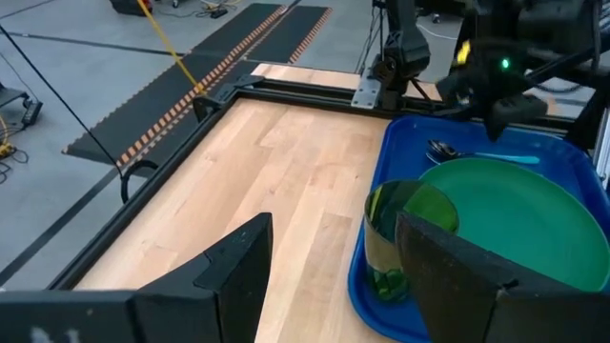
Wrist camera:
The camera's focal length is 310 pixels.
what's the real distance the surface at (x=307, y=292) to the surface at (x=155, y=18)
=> Around 4.19 metres
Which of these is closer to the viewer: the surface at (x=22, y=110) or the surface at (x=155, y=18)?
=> The surface at (x=22, y=110)
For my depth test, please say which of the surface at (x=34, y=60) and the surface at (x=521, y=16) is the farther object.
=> The surface at (x=34, y=60)
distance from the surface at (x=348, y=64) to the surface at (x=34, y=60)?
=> Around 3.00 metres
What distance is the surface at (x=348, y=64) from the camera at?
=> Around 2.61 metres
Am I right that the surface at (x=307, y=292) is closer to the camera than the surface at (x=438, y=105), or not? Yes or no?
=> Yes
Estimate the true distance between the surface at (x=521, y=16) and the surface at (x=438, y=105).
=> Around 0.29 metres
